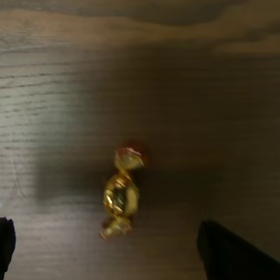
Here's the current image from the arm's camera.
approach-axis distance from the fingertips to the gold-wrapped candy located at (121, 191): 3.9 centimetres
